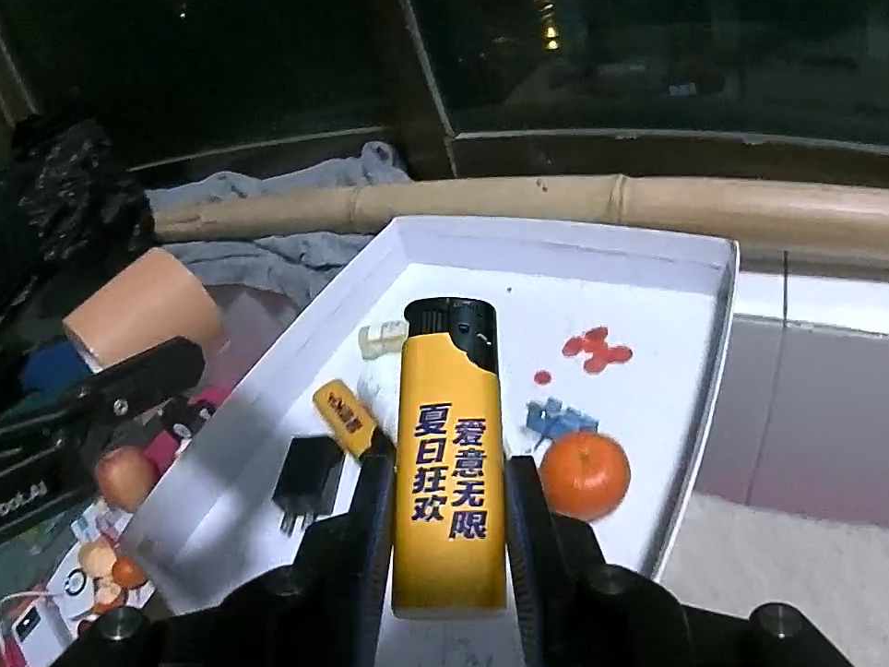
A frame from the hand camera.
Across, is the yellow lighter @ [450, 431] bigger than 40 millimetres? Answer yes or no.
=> No.
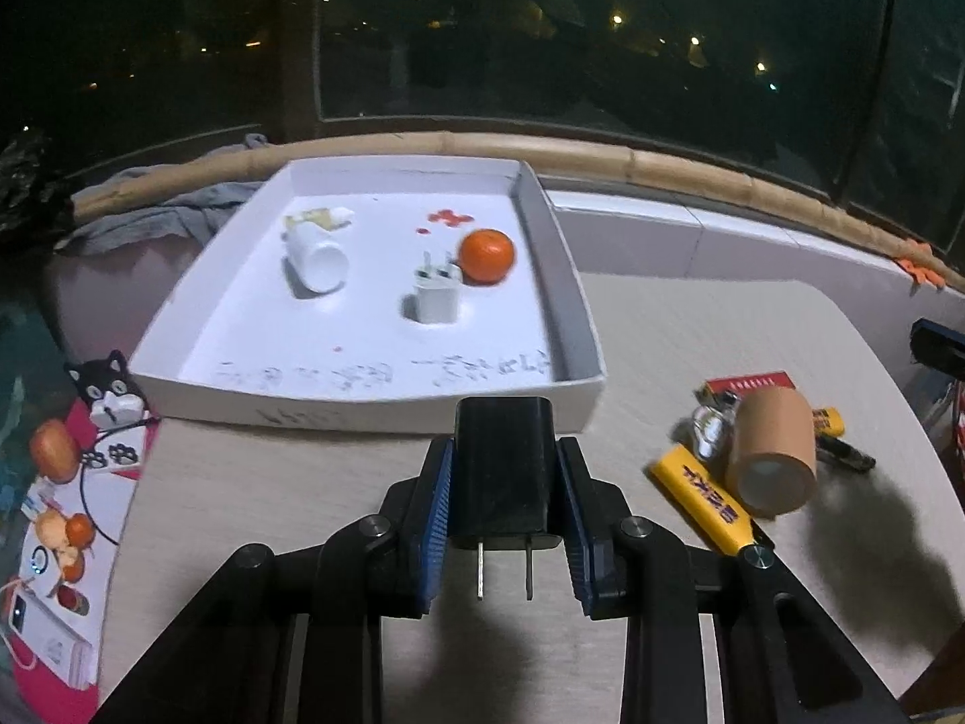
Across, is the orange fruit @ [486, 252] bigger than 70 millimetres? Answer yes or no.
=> No.
